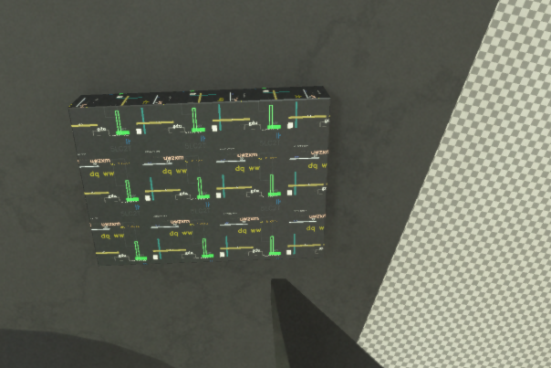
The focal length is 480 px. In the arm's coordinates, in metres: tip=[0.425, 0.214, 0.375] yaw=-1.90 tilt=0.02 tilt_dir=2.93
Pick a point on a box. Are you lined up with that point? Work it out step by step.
Box: at (204, 173)
Where the gripper would land: (201, 42)
Gap right in the picture ≈ 0.002 m
Gap up in the picture ≈ -0.098 m
Picture right, in the arm's axes = (cos(yaw), sin(yaw)) = (cos(-1.90), sin(-1.90)) = (-0.323, -0.946)
Picture up, in the arm's axes = (-sin(yaw), cos(yaw)) = (0.946, -0.323)
Move = gap right × picture right + gap up × picture up = 0.002 × (-0.323, -0.946) + (-0.098) × (0.946, -0.323) = (-0.093, 0.030) m
Target = tip + move = (0.425, 0.214) + (-0.093, 0.030) = (0.332, 0.244) m
Distance to move = √((-0.093)² + 0.030²) = 0.098 m
Lined up (within 0.02 m)? 0.098 ≥ 0.02, so no
